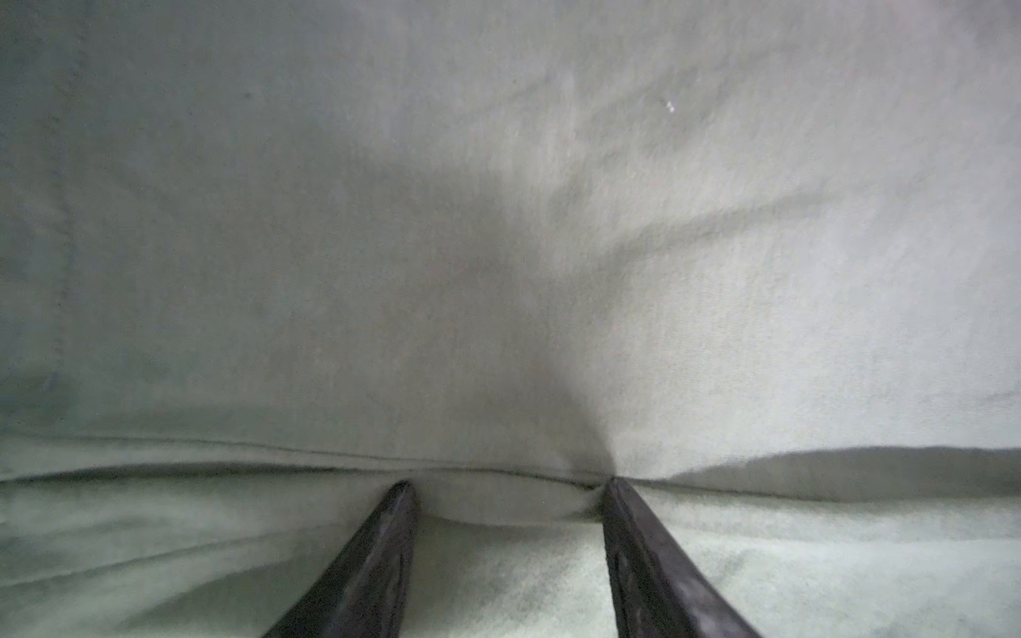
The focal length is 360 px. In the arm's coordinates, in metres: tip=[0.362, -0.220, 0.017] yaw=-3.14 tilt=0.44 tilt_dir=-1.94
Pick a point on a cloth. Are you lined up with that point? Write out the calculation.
Cloth: at (508, 253)
Going straight down, the gripper lands at: (503, 503)
Offset right in the picture ~ 0.002 m
Offset up in the picture ~ 0.064 m
Picture right, in the arm's axes = (cos(yaw), sin(yaw)) = (cos(-3.14), sin(-3.14)) = (-1.000, -0.002)
Picture up, in the arm's axes = (-sin(yaw), cos(yaw)) = (0.002, -1.000)
Move = offset right * picture right + offset up * picture up = 0.002 * (-1.000, -0.002) + 0.064 * (0.002, -1.000) = (-0.002, -0.064) m
Goal = tip + move = (0.362, -0.220) + (-0.002, -0.064) = (0.360, -0.284) m
Distance to move = sqrt((-0.002)**2 + (-0.064)**2) = 0.064 m
Lined up (within 0.02 m)? 0.064 >= 0.02, so no
